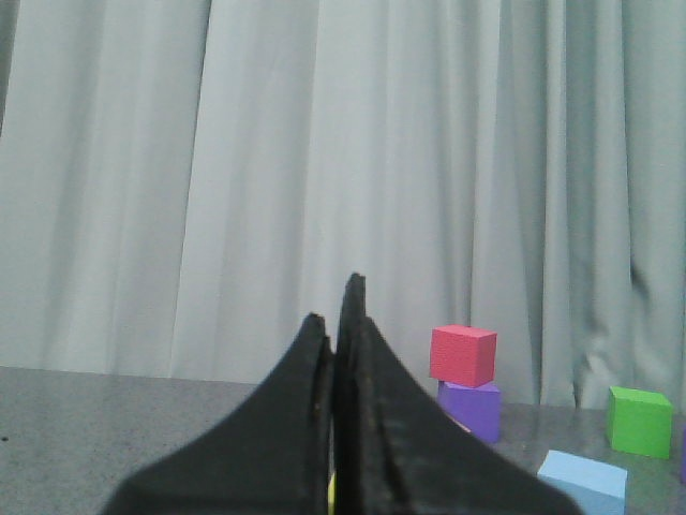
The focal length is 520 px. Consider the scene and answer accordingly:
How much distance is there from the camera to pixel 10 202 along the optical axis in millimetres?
786

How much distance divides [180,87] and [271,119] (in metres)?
0.14

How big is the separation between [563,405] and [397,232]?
36.0 centimetres

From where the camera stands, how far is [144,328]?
0.79m

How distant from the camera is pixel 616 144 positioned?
2.607ft

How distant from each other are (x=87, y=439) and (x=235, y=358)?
0.26 metres

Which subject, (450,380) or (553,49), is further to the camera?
(553,49)

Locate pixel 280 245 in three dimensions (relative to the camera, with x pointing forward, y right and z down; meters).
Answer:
(0.790, -0.096, 0.017)

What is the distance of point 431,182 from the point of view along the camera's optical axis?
78.7cm

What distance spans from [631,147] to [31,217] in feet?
3.00

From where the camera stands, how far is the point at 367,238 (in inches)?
30.77

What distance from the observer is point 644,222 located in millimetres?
811

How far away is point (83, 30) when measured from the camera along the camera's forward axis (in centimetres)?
80.3

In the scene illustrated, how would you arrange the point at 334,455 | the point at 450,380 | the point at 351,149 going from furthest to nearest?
the point at 351,149 → the point at 450,380 → the point at 334,455

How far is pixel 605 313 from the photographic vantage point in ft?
2.62

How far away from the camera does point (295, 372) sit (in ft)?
0.30

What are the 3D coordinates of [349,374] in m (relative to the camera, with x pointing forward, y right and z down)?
(0.106, 0.001, 0.028)

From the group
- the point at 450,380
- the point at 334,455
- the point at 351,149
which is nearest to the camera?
the point at 334,455

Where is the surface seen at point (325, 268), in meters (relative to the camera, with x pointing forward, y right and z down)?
(0.788, -0.028, 0.053)

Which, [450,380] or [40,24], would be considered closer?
[450,380]

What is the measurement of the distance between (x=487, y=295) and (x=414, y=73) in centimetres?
34.5

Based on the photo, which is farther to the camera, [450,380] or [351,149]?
[351,149]

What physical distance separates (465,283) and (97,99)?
2.044 feet
